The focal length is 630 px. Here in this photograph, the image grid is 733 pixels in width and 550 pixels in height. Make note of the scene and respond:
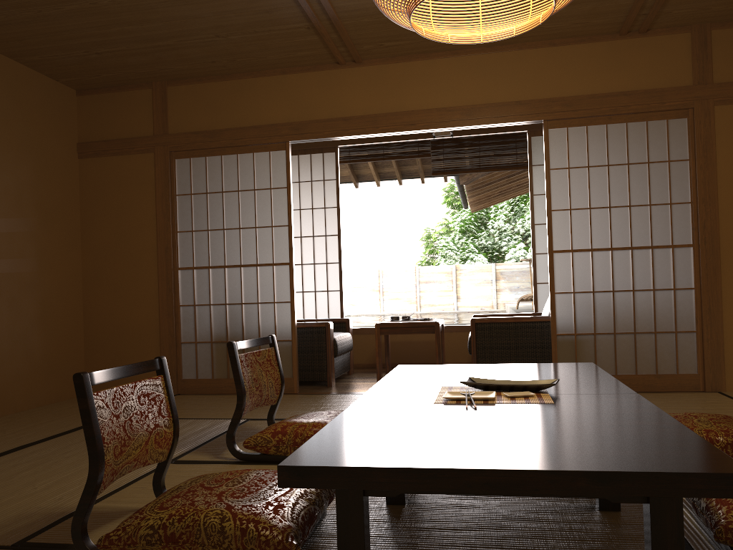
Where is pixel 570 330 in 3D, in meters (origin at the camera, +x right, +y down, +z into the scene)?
(2.30, 0.48, 7.15)

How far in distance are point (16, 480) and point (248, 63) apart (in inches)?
130

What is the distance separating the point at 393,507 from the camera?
219cm

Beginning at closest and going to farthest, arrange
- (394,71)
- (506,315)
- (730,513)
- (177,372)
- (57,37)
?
(730,513), (57,37), (394,71), (177,372), (506,315)

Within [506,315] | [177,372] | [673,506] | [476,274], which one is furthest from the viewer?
[476,274]

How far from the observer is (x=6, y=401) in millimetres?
4351

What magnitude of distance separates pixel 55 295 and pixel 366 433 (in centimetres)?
395

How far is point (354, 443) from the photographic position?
1.63 metres

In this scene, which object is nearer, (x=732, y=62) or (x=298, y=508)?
(x=298, y=508)

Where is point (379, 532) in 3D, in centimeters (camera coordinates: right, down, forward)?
(4, 76, 197)

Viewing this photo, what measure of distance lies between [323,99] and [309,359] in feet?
6.75

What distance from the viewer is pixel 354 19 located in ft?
13.3

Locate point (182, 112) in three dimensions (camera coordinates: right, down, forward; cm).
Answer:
(-146, -140, 504)

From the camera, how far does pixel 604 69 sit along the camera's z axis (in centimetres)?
444

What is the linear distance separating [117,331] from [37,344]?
0.63 meters

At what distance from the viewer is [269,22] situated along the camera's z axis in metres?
4.06

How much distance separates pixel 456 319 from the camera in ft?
29.3

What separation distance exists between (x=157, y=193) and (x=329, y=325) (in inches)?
68.4

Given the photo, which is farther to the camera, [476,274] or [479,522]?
[476,274]

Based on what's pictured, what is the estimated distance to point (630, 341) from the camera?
295 inches

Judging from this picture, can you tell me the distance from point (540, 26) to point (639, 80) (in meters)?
0.80

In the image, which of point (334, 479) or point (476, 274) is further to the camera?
point (476, 274)

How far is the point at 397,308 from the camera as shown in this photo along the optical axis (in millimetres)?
12556
